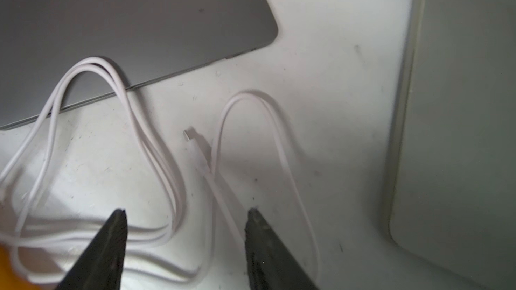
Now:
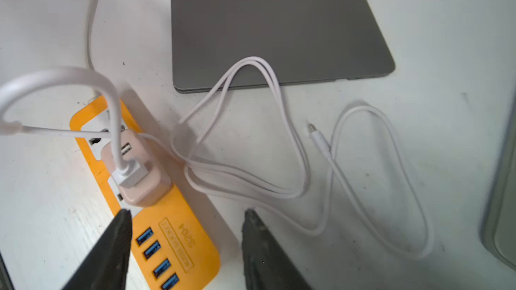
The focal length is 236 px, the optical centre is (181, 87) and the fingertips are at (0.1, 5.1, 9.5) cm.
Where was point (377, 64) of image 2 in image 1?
[257, 33]
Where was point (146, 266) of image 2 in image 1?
out of view
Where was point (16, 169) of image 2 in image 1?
out of view
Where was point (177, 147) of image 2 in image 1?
out of view
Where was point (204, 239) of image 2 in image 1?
out of view
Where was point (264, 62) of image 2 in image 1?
[104, 62]
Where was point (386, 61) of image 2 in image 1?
[268, 25]
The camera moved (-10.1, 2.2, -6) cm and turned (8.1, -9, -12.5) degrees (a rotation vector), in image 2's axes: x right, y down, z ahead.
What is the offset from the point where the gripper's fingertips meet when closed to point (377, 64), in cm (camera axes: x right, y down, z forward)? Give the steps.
In image 1: (257, 33)
Lens distortion: small
With the camera's turn undone = (257, 33) rotated by (-8.1, 9, 12.5) degrees = (305, 87)
Disparity in x = 305 - 377 = -72 px
Pixels from centre = 305 - 181 = 124 px
Depth = (focal length * move right - pixels from centre * move ahead) / disparity = (236 * (-10.1) - 124 * (-6)) / (-72) = (-2383.6 - (-744)) / (-72) = -1639.6 / (-72) = 22.8 cm
Right of the camera ≈ 18.9 cm
Down from the camera ≈ -2.0 cm
From the fingertips = (right, down, depth) - fingertips = (18.9, -2.0, 22.8) - (0.1, 5.1, 9.5) = (18.8, -7.1, 13.3) cm
Would closing now pinch that exact spot? no
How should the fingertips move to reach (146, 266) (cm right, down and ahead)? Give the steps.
In image 1: out of view, so can't triangulate
Depth by eye ≈ 16.0 cm
Right of the camera ≈ -2.4 cm
Down from the camera ≈ 11.3 cm
From the fingertips = (right, down, depth) - fingertips = (-2.4, 11.3, 16.0) - (0.1, 5.1, 9.5) = (-2.5, 6.2, 6.5) cm
Would closing now pinch that exact spot? no
